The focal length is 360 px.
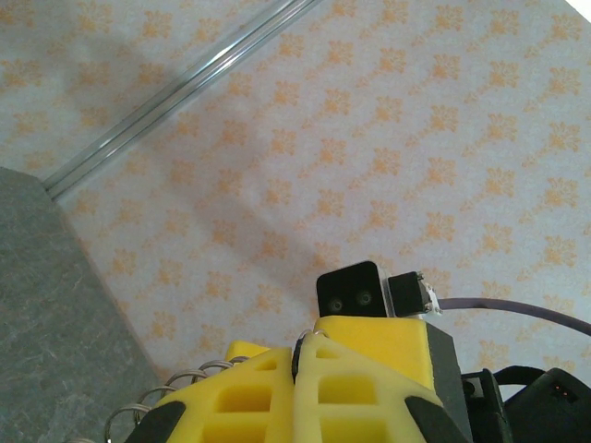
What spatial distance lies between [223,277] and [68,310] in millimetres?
240

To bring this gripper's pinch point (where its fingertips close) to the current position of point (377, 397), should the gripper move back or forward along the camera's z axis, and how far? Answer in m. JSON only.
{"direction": "back", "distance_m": 0.027}

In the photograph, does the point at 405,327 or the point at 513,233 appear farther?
the point at 513,233

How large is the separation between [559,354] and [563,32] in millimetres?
533

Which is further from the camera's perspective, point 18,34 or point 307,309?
point 307,309

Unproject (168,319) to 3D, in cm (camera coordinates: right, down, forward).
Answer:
(-22.0, 17.5, 65.1)

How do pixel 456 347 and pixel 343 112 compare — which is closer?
pixel 456 347

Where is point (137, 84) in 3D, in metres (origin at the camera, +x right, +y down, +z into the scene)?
(-0.267, -0.240, 0.627)

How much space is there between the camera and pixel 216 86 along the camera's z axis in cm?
69.1

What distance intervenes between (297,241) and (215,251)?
0.150m

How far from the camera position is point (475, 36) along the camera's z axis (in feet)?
2.081

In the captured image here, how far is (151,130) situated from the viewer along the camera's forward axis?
69.6cm

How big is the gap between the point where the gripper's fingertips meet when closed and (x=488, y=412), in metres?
0.109

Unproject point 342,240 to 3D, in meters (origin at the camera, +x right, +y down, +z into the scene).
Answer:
(0.088, 0.031, 0.628)

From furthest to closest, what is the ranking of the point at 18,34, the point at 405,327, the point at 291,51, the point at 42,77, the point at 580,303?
the point at 291,51
the point at 580,303
the point at 42,77
the point at 18,34
the point at 405,327

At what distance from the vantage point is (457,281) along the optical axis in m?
0.595

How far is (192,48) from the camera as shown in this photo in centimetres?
63.3

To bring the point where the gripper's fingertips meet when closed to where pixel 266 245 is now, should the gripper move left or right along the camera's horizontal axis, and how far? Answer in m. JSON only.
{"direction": "left", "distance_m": 0.045}

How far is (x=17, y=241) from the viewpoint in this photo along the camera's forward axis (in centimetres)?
51.5

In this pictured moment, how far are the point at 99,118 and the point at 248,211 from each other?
31.3cm

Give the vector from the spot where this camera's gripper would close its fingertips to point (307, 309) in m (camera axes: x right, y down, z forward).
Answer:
(0.028, 0.114, 0.527)

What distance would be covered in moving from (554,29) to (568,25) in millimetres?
22

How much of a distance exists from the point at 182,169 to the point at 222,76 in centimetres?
19.3

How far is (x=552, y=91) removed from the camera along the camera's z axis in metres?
0.603

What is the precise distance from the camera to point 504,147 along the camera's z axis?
60.6 centimetres

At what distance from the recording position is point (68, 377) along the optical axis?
0.444 m

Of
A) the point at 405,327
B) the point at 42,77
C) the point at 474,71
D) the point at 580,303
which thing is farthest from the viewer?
the point at 474,71
